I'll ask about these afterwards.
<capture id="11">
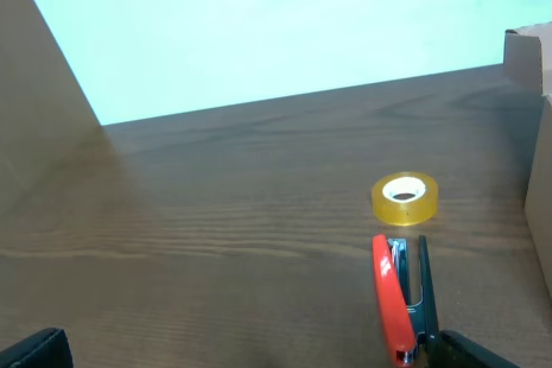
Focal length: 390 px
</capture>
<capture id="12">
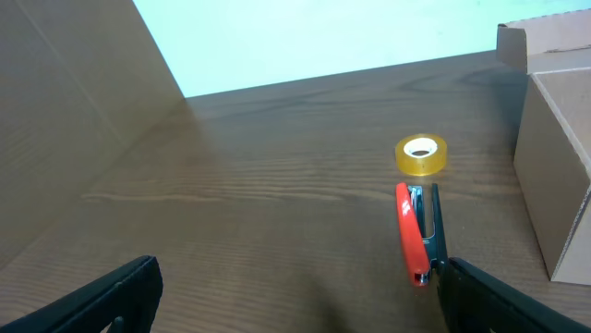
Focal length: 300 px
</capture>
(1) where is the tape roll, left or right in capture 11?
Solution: Right
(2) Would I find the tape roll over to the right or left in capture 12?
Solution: Right
